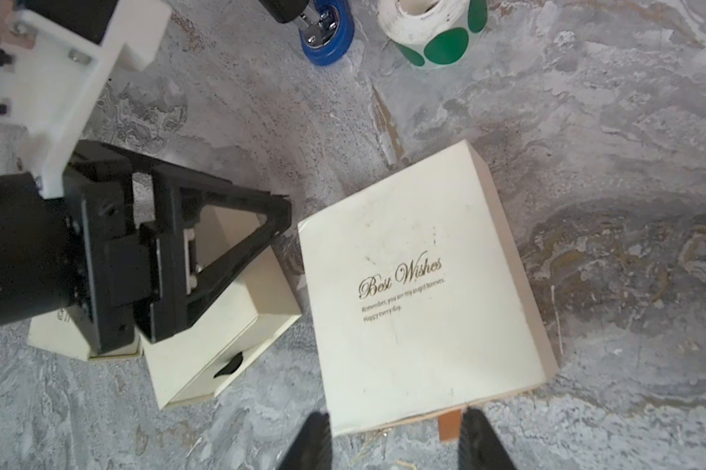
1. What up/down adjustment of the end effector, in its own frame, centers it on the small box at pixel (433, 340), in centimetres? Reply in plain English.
For the arm to point straight at the small box at pixel (433, 340), its up/down shift in the gripper's own frame is 3.7 centimetres down.
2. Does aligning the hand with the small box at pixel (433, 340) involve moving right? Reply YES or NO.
YES
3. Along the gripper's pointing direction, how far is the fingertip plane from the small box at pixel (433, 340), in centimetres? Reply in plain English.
In the pointing direction, the distance still to close between the jaws and the small box at pixel (433, 340) is 6.5 centimetres.
